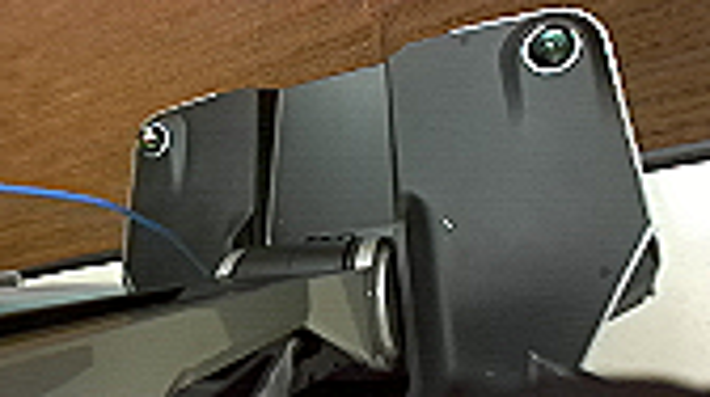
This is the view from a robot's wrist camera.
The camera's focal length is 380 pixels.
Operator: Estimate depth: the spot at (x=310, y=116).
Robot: 0.537 m
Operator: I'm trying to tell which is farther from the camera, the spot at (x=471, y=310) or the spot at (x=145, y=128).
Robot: the spot at (x=145, y=128)
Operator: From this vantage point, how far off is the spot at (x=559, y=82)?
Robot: 0.391 m
